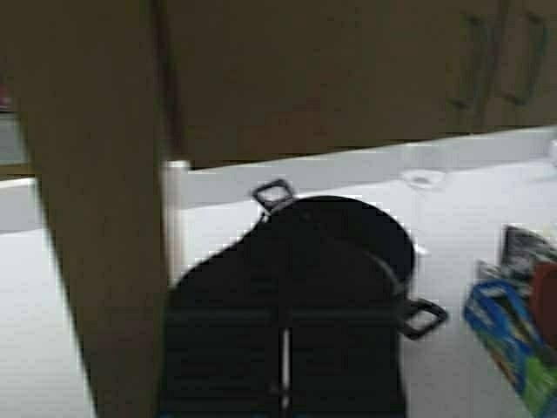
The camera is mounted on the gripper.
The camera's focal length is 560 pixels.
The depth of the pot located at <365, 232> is 84 centimeters.
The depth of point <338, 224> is 85 centimeters.
